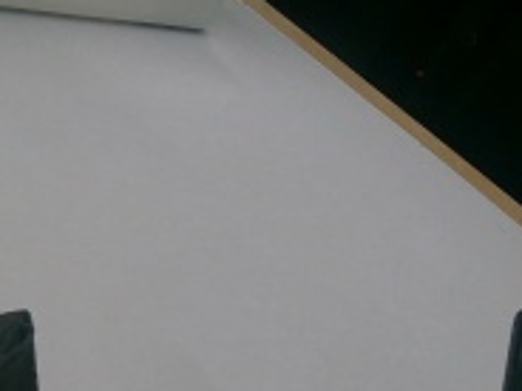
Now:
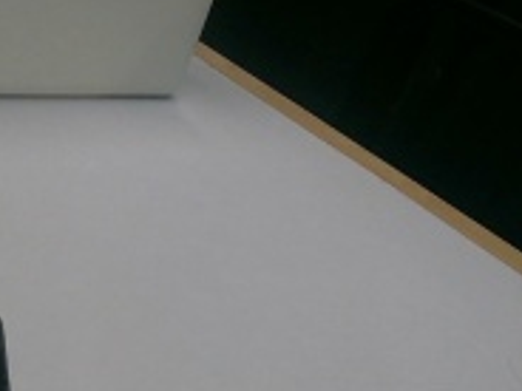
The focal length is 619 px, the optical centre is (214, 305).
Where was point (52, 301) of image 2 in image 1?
[67, 244]
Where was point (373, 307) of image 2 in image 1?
[408, 279]
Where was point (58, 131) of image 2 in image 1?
[81, 58]
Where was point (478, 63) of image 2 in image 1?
[515, 32]
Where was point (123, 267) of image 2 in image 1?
[146, 213]
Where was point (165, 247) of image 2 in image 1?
[192, 195]
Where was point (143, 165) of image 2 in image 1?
[171, 104]
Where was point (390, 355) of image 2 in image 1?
[425, 333]
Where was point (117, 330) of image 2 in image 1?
[137, 281]
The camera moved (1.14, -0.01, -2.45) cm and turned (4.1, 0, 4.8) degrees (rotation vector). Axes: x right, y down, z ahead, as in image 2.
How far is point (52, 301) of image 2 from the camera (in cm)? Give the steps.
Same point in image 1: (67, 244)
Lens distortion: small
Corrected for the turn = (67, 244) rotated by (-4.1, 0, -4.8) degrees = (65, 301)
Parallax in x = 65 − 52 = 13 px
Pixels from centre = 65 − 214 = -149 px
Depth = (focal length × move right − pixels from centre × move ahead) ÷ parallax = (619 × 1.14 − (-149) × (-2.45)) ÷ 13 = (705.66 − 365.05) ÷ 13 = 340.61 ÷ 13 = 26.2 cm
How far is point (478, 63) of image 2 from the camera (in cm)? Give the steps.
Same point in image 1: (515, 32)
Lens distortion: small
Corrected for the turn = (515, 32) rotated by (-4.1, 0, -4.8) degrees = (485, 60)
Parallax in x = 485 − 478 = 7 px, too small to triangulate
Estimated depth ≈ 159.5 cm
